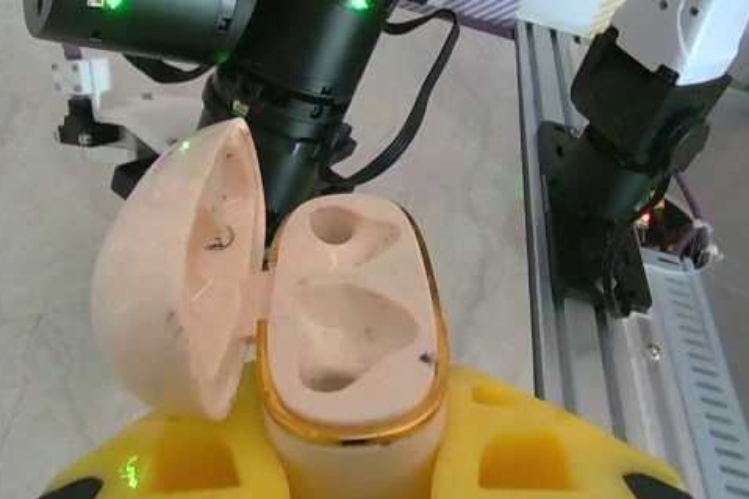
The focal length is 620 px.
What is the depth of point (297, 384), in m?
0.068
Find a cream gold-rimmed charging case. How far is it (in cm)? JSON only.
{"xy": [341, 315], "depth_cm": 7.8}
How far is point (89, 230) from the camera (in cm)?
37.5
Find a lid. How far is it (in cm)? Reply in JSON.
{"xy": [182, 288], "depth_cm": 6.8}
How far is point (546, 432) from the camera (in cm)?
7.1
